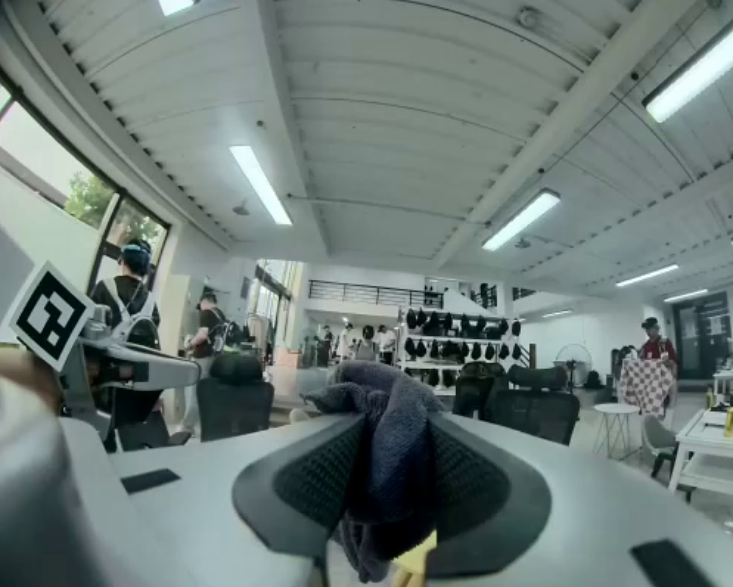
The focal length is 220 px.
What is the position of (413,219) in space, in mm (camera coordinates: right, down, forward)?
(612, -998, 2831)

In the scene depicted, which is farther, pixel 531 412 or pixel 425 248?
pixel 425 248

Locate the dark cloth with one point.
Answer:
[384,484]

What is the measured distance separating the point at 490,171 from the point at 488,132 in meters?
0.476

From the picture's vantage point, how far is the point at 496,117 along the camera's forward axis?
1.256 m

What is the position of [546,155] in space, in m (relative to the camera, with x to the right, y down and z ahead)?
(1.410, -1.147, 1.285)

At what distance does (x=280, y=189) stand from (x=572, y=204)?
11.285 ft

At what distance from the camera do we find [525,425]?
100.1 centimetres

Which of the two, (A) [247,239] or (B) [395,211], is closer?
(B) [395,211]

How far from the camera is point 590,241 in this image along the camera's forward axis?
2288 mm

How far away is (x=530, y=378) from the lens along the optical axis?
1074 millimetres

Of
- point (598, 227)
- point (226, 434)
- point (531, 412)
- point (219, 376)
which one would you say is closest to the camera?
point (531, 412)

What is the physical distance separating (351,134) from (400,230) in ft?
5.516

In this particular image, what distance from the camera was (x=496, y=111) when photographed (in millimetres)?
1209

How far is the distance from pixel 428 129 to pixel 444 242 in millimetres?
2023

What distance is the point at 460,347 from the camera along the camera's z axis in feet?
10.313

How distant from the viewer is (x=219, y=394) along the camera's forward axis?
131.7 cm

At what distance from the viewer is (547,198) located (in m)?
1.445
